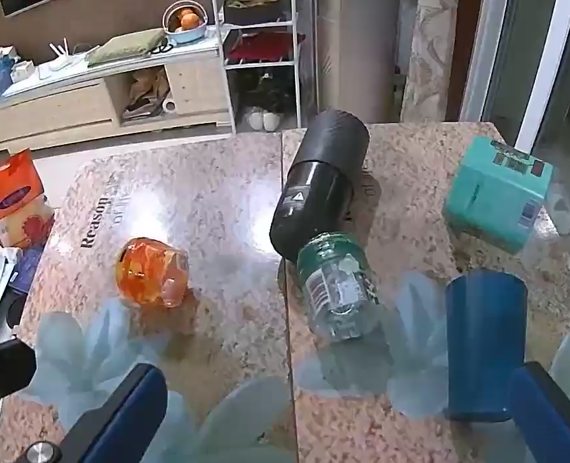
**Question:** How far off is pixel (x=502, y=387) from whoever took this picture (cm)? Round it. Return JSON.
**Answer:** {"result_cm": 25}

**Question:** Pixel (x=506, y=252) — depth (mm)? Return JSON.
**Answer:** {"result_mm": 394}

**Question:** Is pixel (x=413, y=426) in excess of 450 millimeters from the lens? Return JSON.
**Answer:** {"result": false}

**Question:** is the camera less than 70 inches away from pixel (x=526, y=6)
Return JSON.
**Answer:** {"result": true}

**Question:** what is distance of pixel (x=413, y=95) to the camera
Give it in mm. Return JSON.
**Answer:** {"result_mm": 1522}

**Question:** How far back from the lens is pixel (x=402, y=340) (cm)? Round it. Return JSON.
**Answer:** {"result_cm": 35}

